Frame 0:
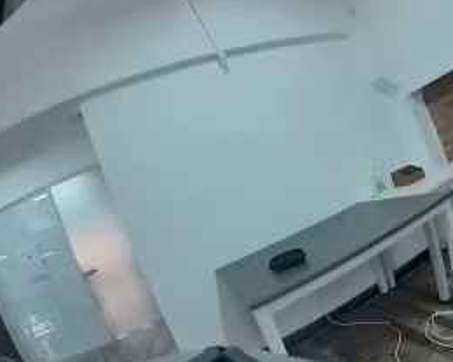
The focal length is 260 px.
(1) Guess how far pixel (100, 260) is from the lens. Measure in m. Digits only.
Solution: 3.2
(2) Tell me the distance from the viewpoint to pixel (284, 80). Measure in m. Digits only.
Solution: 1.9
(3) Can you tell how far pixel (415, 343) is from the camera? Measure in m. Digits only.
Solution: 1.1
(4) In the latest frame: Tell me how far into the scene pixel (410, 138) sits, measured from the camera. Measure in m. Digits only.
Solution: 2.0
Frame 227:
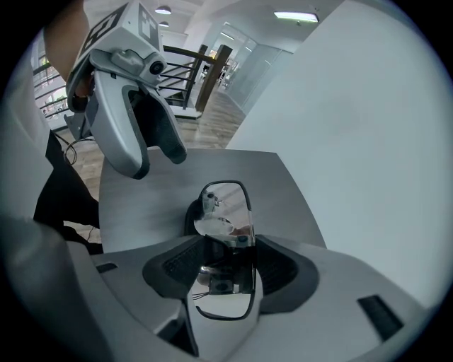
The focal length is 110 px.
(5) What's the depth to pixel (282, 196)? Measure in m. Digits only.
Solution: 0.4
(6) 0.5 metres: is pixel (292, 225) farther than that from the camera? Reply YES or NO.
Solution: NO
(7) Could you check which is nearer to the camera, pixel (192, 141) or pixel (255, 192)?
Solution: pixel (255, 192)
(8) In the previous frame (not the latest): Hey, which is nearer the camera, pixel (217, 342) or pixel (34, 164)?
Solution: pixel (217, 342)
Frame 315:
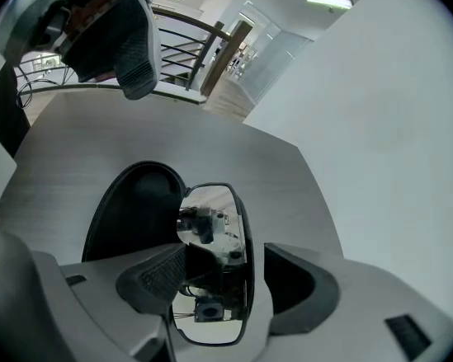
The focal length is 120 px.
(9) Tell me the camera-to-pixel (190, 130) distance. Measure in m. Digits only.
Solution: 0.2
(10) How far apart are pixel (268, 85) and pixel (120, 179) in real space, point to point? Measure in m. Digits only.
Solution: 3.8
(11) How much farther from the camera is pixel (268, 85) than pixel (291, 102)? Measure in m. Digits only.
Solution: 2.2
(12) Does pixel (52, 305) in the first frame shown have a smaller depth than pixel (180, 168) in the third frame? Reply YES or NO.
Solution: NO
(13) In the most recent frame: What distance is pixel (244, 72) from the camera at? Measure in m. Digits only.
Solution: 3.3
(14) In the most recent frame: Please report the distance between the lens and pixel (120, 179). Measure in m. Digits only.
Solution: 0.1
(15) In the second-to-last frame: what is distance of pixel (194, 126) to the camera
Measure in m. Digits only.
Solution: 1.6
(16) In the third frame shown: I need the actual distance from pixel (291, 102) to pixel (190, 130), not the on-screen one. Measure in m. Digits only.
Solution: 0.6
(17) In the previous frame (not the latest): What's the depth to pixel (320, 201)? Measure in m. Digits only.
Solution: 0.5
